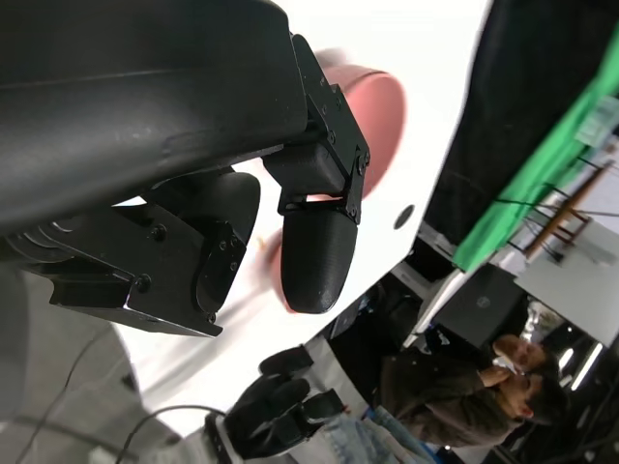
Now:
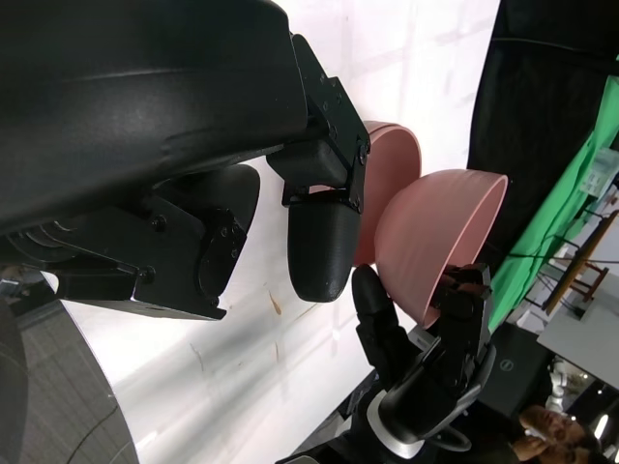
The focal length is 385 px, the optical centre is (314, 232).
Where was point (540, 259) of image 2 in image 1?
[526, 206]
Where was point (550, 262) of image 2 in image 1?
[538, 208]
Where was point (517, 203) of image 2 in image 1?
[511, 149]
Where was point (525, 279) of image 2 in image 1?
[510, 224]
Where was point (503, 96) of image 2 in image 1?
[511, 33]
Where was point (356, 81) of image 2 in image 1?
[344, 21]
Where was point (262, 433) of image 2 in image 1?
[246, 353]
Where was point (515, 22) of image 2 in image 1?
out of view
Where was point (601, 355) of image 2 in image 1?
[571, 297]
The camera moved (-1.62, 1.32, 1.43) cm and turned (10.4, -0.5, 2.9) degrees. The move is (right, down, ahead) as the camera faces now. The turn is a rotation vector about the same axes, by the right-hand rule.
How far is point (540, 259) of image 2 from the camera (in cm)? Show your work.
In image 1: (526, 206)
Lens distortion: small
Corrected for the turn = (526, 206) rotated by (-10.4, 0.5, -2.9) degrees = (531, 265)
Disparity in x = 531 − 540 = -9 px, too small to triangulate
Estimated depth ≈ 109.2 cm
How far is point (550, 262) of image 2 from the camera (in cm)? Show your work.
In image 1: (538, 208)
Lens distortion: small
Corrected for the turn = (538, 208) rotated by (-10.4, 0.5, -2.9) degrees = (543, 267)
Disparity in x = 543 − 550 = -7 px, too small to triangulate
Estimated depth ≈ 138.6 cm
